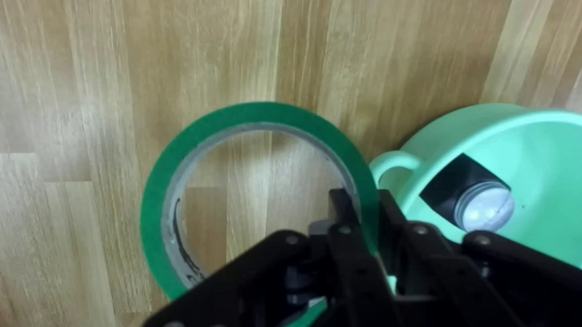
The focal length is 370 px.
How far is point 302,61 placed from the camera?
0.22 metres

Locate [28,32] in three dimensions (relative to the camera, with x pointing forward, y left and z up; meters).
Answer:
(0.197, 0.136, 0.068)

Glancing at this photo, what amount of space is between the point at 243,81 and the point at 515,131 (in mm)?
191

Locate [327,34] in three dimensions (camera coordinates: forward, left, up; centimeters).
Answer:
(21.8, -2.1, 7.5)

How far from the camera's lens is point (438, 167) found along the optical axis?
0.20 metres

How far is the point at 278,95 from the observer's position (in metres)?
0.23

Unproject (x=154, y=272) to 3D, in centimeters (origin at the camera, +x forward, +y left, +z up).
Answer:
(14.9, 5.5, -4.4)

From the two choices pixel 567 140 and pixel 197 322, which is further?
pixel 567 140

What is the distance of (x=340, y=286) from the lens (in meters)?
0.09

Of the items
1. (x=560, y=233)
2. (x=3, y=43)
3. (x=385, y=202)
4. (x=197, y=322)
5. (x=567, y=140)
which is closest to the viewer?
(x=197, y=322)

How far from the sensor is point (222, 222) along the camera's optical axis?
10.38 inches

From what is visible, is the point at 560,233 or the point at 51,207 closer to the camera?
the point at 51,207

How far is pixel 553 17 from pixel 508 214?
0.13m

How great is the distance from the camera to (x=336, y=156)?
0.15 meters

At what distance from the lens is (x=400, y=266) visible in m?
0.13

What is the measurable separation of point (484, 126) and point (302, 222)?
0.450ft

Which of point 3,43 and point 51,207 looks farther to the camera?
point 51,207

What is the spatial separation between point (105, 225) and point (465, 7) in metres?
0.27

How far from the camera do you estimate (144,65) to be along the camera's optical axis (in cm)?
21.1

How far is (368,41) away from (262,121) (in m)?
0.11

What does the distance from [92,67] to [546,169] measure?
308 millimetres

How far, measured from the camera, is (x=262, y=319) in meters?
0.10

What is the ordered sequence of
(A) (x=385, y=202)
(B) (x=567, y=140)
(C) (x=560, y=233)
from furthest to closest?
1. (C) (x=560, y=233)
2. (B) (x=567, y=140)
3. (A) (x=385, y=202)
